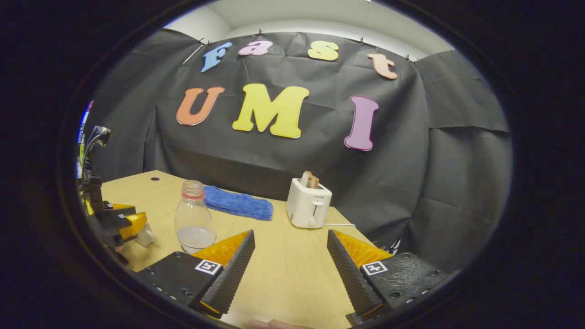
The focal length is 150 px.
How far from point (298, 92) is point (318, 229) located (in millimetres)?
725

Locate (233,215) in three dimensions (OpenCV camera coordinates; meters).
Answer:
(-0.216, 0.195, 0.474)

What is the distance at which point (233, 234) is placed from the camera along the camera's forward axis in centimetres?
36.6

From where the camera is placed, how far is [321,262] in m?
0.307

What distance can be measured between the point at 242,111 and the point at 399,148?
2.788ft

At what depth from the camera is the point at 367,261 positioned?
0.245 feet

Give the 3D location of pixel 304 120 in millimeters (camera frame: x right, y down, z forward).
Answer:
(49, -257, 673)

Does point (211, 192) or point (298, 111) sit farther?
point (298, 111)

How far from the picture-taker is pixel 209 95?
0.717 m

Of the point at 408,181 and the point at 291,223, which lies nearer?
the point at 291,223

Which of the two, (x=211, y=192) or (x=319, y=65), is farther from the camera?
(x=319, y=65)

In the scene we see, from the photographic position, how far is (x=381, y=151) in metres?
0.625

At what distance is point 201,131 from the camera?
0.729 m

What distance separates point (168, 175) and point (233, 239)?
976 mm

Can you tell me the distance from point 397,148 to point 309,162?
0.460m

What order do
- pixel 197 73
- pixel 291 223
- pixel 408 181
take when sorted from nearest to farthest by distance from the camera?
pixel 291 223, pixel 408 181, pixel 197 73

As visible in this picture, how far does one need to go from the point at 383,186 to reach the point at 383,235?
0.333m

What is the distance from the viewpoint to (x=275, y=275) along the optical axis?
23.6 cm

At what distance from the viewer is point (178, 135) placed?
741mm

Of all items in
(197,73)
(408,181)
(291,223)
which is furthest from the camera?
(197,73)

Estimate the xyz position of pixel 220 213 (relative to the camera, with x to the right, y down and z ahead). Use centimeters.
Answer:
(-26.7, 18.6, 46.1)

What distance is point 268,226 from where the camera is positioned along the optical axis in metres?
0.466

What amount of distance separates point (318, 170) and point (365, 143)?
0.271 metres
